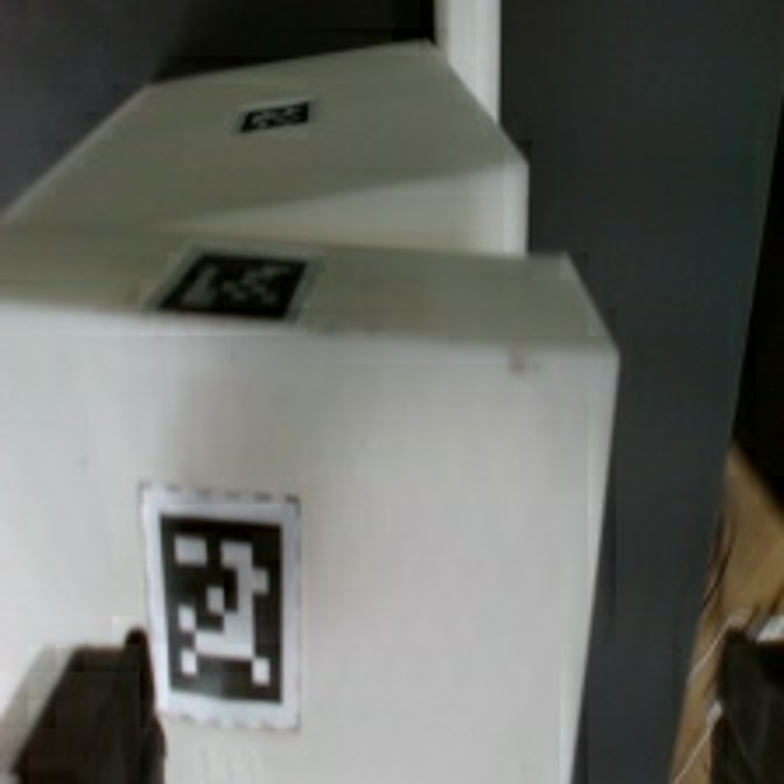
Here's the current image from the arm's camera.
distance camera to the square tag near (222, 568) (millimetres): 87
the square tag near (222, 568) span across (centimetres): 2.3
